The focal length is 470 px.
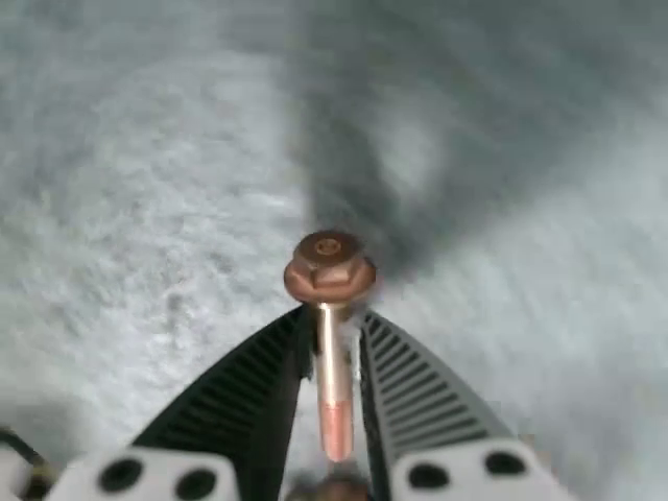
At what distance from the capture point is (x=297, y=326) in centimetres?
11.9

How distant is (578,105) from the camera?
95 millimetres

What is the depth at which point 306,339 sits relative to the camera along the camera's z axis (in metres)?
0.122

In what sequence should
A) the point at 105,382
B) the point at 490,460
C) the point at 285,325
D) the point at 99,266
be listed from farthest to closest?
the point at 105,382, the point at 99,266, the point at 285,325, the point at 490,460

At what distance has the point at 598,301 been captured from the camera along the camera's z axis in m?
0.122

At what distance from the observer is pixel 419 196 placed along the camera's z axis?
11.3cm

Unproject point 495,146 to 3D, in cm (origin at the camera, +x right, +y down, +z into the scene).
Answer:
(3.5, -2.2, 10.3)

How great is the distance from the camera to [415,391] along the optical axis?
95mm

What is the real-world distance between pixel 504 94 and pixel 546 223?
34mm

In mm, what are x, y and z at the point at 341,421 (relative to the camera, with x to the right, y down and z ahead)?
(2, 50, 138)

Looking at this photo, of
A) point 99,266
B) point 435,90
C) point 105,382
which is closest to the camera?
point 435,90

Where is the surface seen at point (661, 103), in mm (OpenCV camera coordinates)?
(64, -29, 93)

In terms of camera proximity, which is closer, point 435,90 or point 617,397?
point 435,90

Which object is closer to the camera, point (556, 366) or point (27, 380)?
point (556, 366)

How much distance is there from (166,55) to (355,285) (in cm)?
6.6

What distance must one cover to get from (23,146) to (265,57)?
0.072 metres

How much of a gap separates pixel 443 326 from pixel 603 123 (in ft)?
0.216

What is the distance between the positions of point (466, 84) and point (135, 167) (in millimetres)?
83

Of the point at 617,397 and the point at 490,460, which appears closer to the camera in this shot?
the point at 490,460

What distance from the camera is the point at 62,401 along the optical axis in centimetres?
18.6

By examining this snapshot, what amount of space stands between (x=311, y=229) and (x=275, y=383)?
0.041 meters

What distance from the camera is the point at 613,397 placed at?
0.141 meters

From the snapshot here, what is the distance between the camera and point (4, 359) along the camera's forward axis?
177 millimetres
